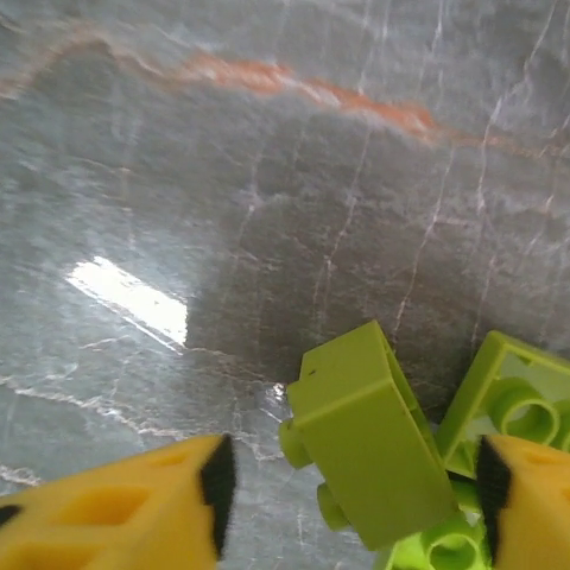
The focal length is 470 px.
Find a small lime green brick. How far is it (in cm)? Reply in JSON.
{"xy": [358, 424], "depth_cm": 8.0}
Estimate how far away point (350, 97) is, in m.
0.10
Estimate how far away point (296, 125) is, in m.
0.10
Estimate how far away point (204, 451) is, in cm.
8.0
